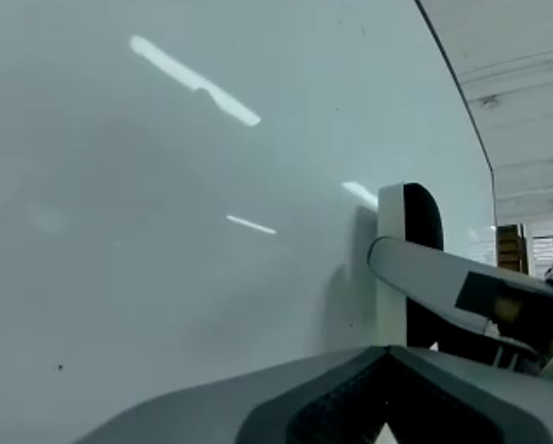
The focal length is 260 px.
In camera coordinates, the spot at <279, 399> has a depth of 3 in.
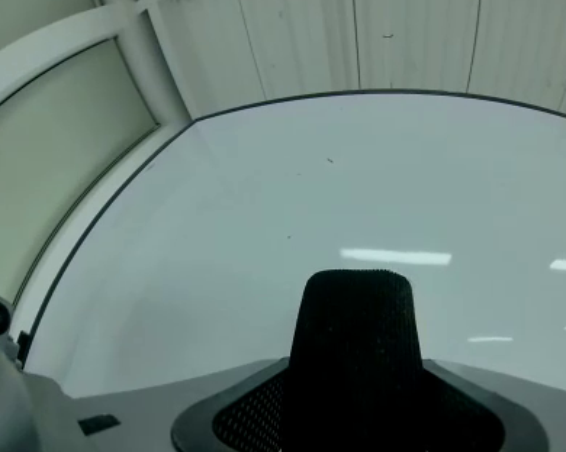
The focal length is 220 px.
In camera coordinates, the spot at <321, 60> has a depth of 53 in.
